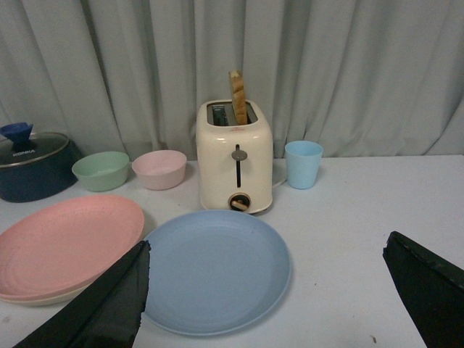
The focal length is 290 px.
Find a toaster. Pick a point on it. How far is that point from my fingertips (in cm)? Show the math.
Where the fingertips would meet: at (254, 242), depth ~ 10.0 cm
Toaster: at (234, 152), depth ~ 44.7 cm
Forward = object depth - fingertip depth = 44.7 - 10.0 = 34.7 cm
Right of the fingertips ~ -0.4 cm
Down from the fingertips ~ -6.1 cm
Straight-line distance = sqrt(forward**2 + right**2 + down**2) = sqrt(34.7**2 + (-0.4)**2 + (-6.1)**2) = 35.2 cm
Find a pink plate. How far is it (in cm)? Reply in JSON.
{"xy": [59, 249], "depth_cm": 46.1}
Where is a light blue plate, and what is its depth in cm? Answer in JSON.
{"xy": [220, 262], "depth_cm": 42.9}
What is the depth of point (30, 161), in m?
0.55
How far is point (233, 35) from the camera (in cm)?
56.0
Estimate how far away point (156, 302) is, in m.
0.37
